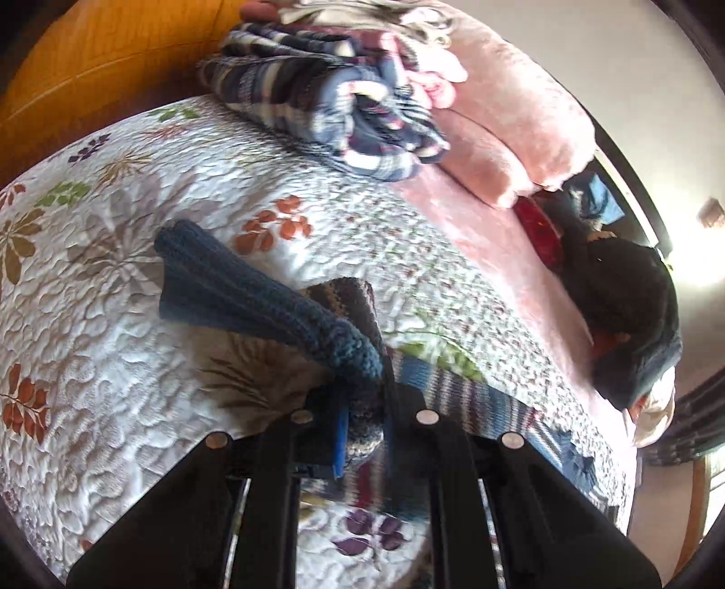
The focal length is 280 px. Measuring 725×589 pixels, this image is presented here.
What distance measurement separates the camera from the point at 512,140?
45.9cm

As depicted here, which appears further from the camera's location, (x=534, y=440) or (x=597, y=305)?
(x=597, y=305)

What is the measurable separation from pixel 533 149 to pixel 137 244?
0.671 metres

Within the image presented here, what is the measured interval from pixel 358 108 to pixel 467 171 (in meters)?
0.331

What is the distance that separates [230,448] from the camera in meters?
0.065

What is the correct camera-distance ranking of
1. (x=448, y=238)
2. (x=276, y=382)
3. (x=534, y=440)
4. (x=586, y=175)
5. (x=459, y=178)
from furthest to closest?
1. (x=586, y=175)
2. (x=459, y=178)
3. (x=448, y=238)
4. (x=534, y=440)
5. (x=276, y=382)

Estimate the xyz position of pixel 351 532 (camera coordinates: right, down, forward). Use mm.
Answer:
(-10, 185, 162)

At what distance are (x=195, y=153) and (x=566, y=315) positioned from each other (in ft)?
2.686

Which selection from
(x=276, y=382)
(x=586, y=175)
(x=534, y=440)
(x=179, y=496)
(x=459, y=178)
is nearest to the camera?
(x=179, y=496)

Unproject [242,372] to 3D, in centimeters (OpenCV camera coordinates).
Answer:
(-9.4, 5.8, 19.6)

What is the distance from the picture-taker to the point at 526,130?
16.53 inches

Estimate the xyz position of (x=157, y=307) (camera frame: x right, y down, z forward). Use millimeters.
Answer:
(-171, 8, 184)

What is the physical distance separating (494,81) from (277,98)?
431 mm

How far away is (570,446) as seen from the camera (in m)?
0.318

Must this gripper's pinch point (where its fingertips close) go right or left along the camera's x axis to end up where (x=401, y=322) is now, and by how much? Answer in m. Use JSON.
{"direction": "right", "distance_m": 0.039}

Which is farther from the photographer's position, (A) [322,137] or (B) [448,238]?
(B) [448,238]

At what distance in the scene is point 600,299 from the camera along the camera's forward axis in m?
0.570

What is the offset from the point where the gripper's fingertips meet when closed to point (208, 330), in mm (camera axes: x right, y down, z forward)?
(-124, -8, 67)

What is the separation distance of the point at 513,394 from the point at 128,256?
47.6 centimetres

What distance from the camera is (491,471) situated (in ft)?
0.208

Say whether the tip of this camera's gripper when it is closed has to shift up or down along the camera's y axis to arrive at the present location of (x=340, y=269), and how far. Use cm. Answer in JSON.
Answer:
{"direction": "up", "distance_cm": 6.4}

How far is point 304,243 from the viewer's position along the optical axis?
281 mm

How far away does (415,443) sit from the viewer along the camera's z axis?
0.244ft

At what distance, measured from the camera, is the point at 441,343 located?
30.6 centimetres

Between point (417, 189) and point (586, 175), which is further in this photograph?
point (586, 175)

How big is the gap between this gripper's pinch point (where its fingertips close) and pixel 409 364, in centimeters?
14.7

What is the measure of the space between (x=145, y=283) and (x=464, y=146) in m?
0.596
